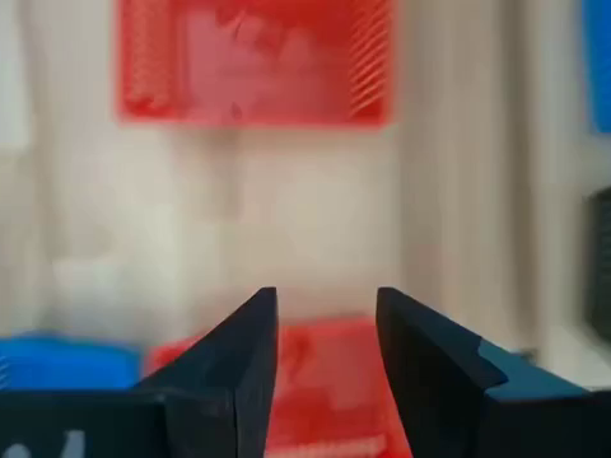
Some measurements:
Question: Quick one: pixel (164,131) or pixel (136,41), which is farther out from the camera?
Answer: pixel (164,131)

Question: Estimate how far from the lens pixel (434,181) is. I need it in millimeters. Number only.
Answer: 287

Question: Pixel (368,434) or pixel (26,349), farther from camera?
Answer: pixel (368,434)

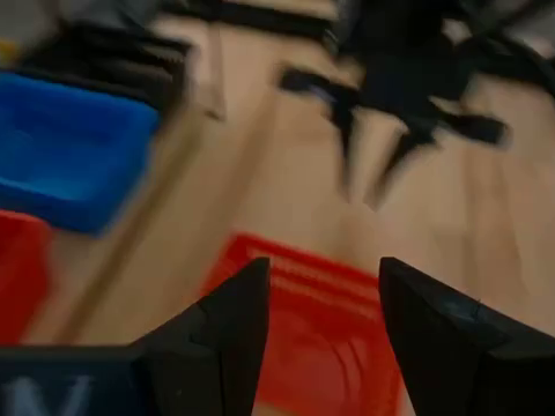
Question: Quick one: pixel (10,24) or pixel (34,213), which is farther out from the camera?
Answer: pixel (10,24)

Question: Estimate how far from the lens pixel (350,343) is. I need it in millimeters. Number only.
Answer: 325

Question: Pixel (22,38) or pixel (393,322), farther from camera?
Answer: pixel (22,38)

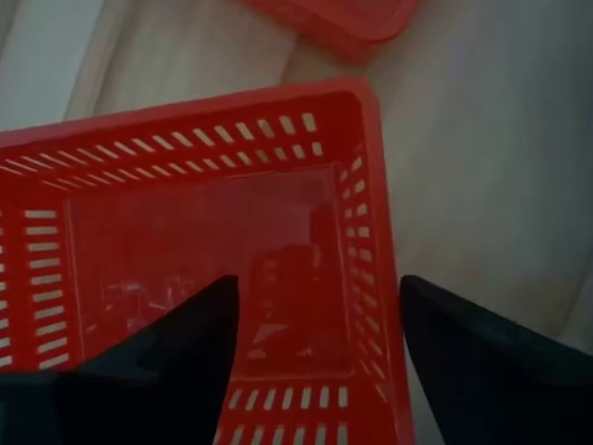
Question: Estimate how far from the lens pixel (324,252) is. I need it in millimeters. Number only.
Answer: 178

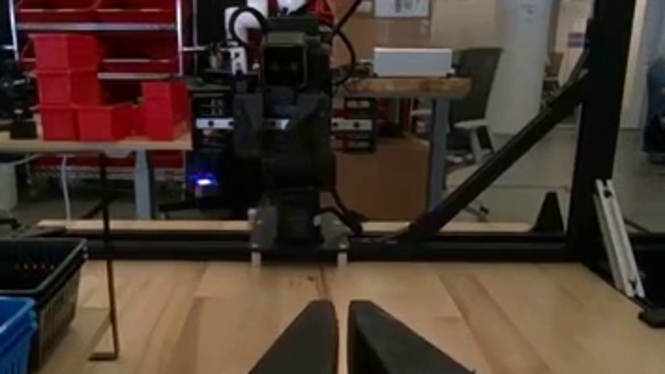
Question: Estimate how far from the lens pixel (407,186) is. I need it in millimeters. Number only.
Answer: 2700

